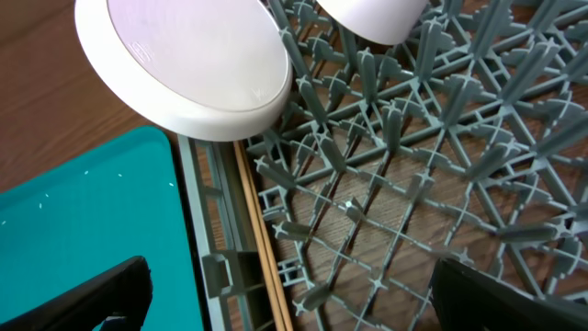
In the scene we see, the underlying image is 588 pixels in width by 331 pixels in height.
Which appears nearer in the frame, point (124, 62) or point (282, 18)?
point (124, 62)

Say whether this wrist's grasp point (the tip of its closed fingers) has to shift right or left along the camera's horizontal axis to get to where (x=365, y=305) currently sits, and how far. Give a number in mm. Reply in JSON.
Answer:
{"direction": "right", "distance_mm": 63}

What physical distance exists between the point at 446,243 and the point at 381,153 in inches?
3.71

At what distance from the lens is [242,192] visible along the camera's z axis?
0.293 meters

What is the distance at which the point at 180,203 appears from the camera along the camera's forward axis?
1.123ft

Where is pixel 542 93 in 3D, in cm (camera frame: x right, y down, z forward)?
(21.6, -6.1, 25.4)

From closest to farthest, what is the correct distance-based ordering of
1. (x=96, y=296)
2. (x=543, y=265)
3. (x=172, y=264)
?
(x=96, y=296)
(x=543, y=265)
(x=172, y=264)

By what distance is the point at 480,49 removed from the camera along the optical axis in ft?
0.861

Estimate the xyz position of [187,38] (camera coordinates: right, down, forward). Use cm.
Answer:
(-7.9, -9.7, 22.8)

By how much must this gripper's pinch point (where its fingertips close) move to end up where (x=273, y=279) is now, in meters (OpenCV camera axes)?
(-0.016, 0.069, 0.174)

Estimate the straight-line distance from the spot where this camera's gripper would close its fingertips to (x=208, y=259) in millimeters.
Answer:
140

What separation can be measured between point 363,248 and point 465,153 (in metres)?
0.122

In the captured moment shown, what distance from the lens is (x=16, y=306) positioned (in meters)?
0.380

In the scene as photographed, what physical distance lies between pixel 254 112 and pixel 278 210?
0.335ft

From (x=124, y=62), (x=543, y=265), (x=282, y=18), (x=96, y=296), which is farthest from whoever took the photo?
(x=282, y=18)

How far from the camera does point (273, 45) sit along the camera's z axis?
0.284 metres

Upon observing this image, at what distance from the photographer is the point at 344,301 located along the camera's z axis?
25.4 centimetres

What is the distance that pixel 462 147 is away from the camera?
0.258 metres

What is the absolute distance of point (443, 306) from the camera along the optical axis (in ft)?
0.292

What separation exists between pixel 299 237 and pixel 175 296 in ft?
0.524

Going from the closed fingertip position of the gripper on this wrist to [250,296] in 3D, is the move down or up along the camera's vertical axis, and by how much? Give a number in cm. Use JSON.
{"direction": "down", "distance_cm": 7.8}

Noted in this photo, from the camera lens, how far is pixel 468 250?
0.797ft

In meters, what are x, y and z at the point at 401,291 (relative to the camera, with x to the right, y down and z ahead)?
(0.092, 0.107, 0.248)

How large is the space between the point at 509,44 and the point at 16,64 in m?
0.743

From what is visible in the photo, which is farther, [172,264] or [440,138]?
[172,264]

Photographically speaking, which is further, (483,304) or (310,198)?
(310,198)

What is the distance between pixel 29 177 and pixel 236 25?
1.346 ft
